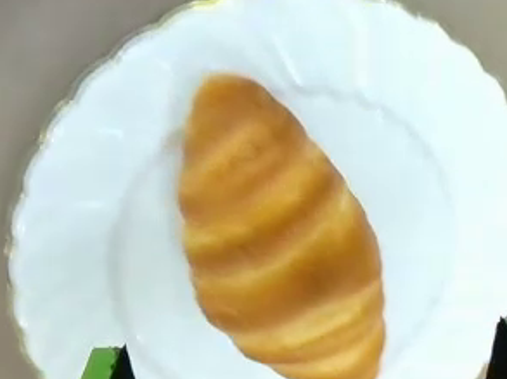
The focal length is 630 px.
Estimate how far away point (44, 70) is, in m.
0.219
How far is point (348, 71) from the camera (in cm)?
23.3
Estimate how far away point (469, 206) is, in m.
0.263
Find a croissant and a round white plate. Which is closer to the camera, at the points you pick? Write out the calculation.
Croissant: at (282, 255), depth ~ 20.9 cm
Round white plate: at (421, 130), depth ~ 24.8 cm
Compare the depths: 20.9 < 24.8
Closer: croissant
